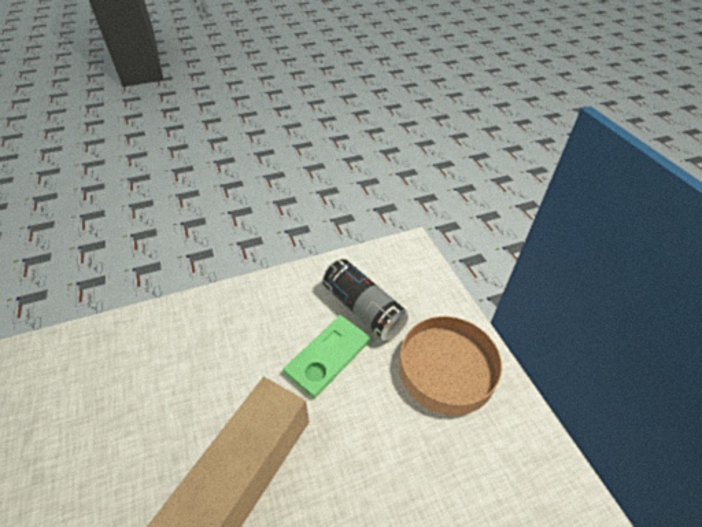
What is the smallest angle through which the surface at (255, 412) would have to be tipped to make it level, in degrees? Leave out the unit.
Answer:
0
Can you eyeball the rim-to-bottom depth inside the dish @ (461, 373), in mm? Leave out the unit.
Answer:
27
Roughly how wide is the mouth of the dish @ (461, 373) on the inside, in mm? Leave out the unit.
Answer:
125
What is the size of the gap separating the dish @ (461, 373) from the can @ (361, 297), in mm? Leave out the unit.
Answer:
15
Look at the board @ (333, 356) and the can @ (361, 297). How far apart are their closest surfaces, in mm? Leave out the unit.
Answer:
8
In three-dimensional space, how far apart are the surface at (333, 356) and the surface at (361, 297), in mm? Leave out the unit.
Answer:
88
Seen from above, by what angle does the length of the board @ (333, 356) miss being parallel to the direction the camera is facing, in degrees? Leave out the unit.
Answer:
40
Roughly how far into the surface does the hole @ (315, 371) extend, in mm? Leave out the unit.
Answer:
10
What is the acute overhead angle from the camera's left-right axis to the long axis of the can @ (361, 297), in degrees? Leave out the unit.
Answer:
49
